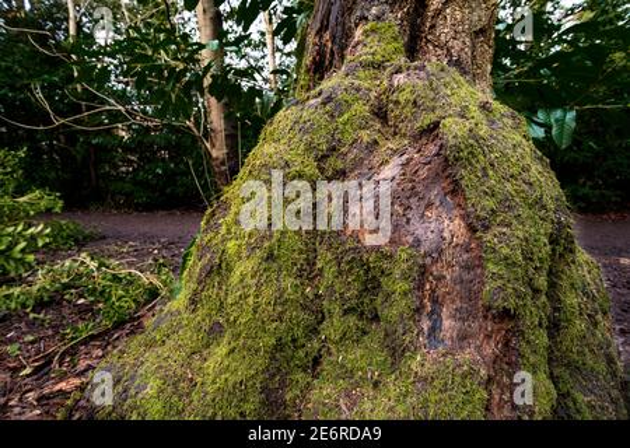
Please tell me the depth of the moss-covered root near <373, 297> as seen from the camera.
1.270 m.
